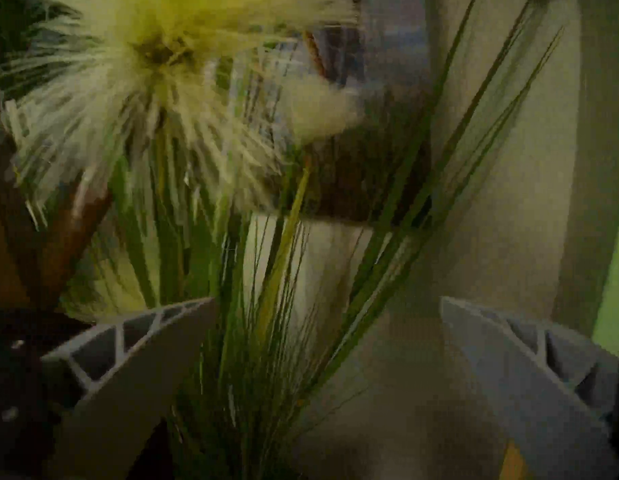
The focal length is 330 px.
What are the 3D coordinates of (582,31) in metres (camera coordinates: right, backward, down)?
(0.314, -0.294, -0.237)

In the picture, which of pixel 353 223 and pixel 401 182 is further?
pixel 353 223

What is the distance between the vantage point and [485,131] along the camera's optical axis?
41.2 cm

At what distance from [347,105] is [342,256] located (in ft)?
0.962

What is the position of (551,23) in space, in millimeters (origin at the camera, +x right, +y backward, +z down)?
(288, -315, -255)

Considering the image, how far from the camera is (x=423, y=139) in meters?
0.426

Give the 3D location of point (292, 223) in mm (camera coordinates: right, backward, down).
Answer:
(-28, -512, -24)

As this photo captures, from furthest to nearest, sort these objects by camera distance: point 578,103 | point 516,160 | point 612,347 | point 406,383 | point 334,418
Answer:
point 334,418 > point 406,383 > point 516,160 > point 578,103 > point 612,347

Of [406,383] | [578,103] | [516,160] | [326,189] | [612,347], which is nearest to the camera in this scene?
[612,347]

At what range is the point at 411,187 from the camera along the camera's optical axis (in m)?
0.473

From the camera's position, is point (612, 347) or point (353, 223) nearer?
point (612, 347)

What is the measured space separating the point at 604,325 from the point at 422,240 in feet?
1.156

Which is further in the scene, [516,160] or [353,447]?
[353,447]

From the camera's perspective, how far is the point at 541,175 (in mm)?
391

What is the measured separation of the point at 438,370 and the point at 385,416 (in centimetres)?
22.3

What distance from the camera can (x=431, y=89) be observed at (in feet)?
1.322

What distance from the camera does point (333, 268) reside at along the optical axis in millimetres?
647

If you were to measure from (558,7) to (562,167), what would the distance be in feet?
0.648

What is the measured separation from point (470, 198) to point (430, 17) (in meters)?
0.255

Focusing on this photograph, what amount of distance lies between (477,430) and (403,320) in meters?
0.277

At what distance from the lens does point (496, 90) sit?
384 mm

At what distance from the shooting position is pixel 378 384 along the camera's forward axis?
0.721 metres

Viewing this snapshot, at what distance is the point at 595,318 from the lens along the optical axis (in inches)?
6.30
